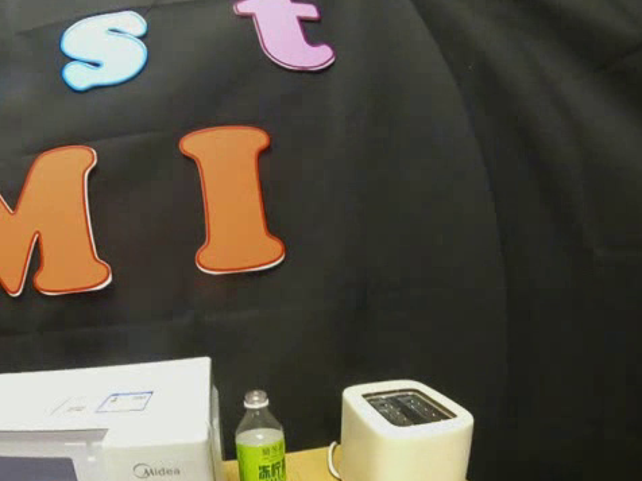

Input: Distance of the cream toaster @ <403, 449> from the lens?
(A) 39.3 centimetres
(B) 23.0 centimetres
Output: A
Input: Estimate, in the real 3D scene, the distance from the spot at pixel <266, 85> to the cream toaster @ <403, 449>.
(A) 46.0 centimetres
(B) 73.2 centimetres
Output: B
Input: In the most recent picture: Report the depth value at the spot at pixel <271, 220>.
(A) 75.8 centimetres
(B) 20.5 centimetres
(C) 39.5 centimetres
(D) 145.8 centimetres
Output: A
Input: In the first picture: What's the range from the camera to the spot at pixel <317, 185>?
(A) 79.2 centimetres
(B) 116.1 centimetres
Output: A
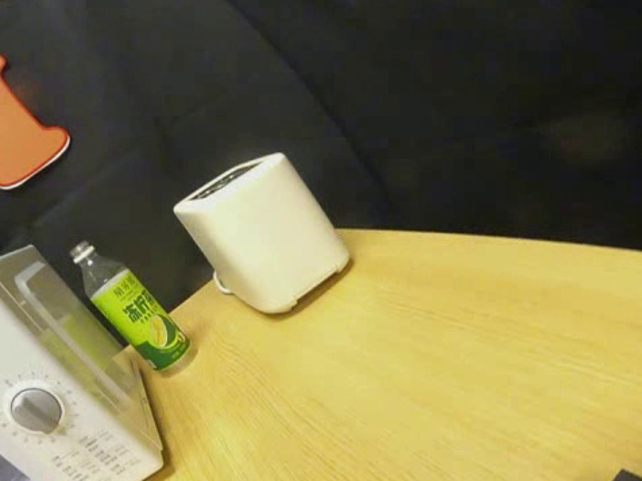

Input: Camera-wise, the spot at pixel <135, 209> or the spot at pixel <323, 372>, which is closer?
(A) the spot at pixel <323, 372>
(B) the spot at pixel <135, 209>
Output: A
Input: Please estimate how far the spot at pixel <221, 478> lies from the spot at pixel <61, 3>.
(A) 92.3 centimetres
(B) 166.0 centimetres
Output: A
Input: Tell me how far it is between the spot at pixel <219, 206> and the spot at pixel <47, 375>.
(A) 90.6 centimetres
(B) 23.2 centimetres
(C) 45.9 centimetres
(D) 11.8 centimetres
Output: B
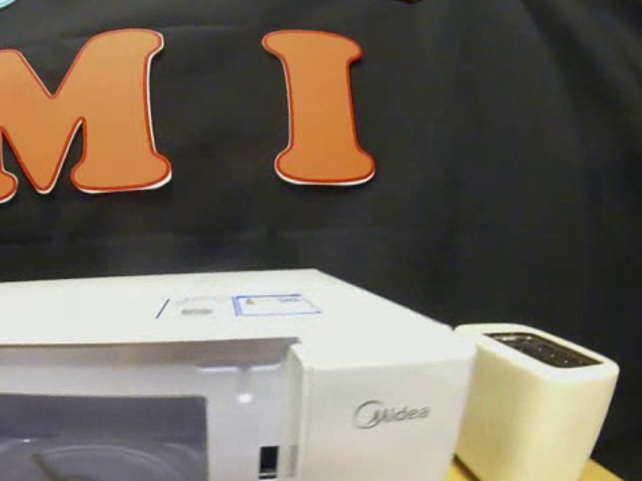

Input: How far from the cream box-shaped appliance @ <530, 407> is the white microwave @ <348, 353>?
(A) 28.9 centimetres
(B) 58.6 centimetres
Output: A
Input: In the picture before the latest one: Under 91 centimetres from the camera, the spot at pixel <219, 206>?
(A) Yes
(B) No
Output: A
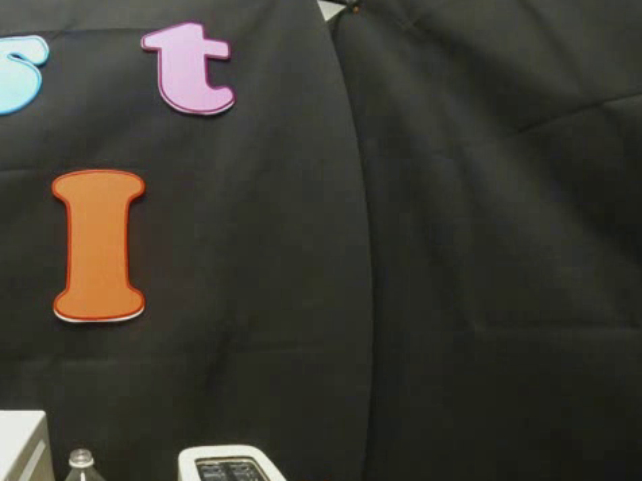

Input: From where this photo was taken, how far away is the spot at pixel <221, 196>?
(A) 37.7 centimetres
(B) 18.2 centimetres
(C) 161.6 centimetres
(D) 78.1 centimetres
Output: D
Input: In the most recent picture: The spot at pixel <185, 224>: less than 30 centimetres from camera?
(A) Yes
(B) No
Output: B
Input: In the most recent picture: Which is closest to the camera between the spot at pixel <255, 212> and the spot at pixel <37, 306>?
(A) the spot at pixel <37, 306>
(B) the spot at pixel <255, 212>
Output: A
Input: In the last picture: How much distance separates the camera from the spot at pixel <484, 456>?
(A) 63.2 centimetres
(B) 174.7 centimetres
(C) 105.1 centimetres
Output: A
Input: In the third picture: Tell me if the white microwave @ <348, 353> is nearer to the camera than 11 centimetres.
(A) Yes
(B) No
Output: B
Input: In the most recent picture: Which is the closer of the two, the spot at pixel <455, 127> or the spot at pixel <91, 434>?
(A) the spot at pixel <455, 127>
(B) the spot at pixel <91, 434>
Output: B
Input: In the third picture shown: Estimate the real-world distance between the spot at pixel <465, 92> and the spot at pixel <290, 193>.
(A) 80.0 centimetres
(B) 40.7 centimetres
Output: B
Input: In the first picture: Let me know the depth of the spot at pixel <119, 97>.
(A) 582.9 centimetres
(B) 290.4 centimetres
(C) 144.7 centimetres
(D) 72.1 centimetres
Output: D
